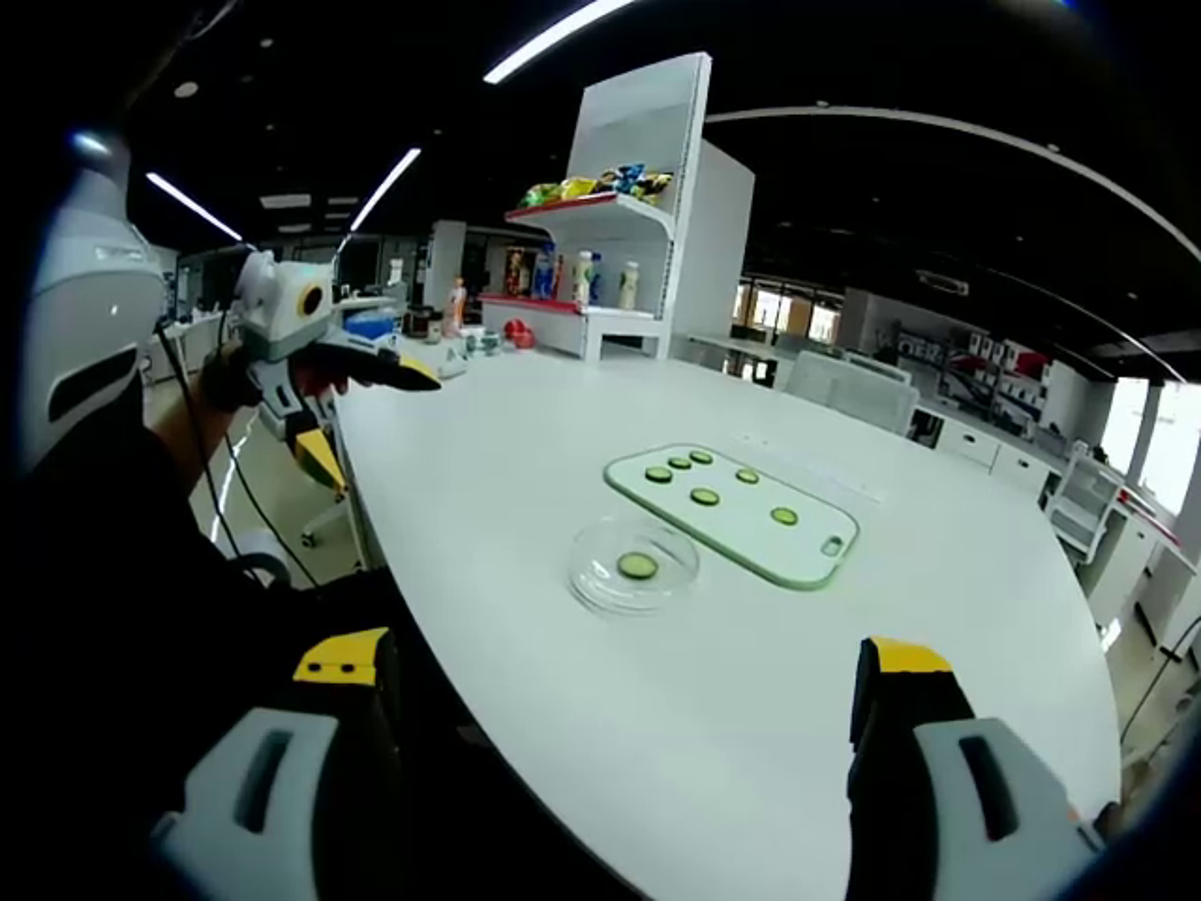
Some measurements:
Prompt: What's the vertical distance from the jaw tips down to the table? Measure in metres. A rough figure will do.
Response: 0.12

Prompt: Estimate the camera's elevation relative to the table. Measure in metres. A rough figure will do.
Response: 0.21

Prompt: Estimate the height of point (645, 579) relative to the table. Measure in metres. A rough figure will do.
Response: 0.00

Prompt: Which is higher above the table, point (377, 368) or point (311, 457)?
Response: point (377, 368)

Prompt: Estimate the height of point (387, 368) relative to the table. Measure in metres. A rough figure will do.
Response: 0.14

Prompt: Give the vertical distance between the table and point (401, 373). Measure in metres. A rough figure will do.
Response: 0.13

